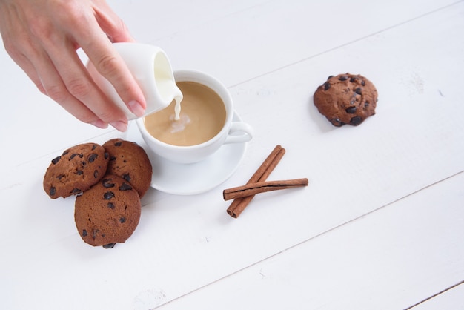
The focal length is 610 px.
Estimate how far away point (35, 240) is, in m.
0.656
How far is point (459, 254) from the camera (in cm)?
66.9
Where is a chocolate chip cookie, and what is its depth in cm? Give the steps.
Position in the image: (107, 212)
Opposite edges: (87, 242), (127, 182)
Apparent size = sqrt((127 - 87)^2 + (242 - 182)^2) = 72 px
Physical size: about 7.5 cm
Depth = focal length * physical size / apparent size = 610 * 7.5 / 72 = 63.5 cm
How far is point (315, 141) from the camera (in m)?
0.713
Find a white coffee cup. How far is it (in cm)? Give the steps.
Position in the image: (212, 144)
Opposite edges: (156, 153), (233, 104)
Apparent size = sqrt((233 - 156)^2 + (153 - 104)^2) = 91 px
Physical size: about 9.5 cm
Depth = focal length * physical size / apparent size = 610 * 9.5 / 91 = 63.7 cm
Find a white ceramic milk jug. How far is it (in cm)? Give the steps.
Position in the image: (144, 76)
Opposite edges: (89, 61), (181, 93)
Apparent size = sqrt((181 - 89)^2 + (93 - 61)^2) = 97 px
Physical size: about 8.6 cm
Depth = focal length * physical size / apparent size = 610 * 8.6 / 97 = 54.1 cm
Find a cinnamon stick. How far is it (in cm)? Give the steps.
Position in the image: (262, 188)
Opposite edges: (222, 194), (307, 180)
Apparent size = sqrt((307 - 222)^2 + (194 - 180)^2) = 86 px
Physical size: about 9.3 cm
Depth = focal length * physical size / apparent size = 610 * 9.3 / 86 = 66.0 cm
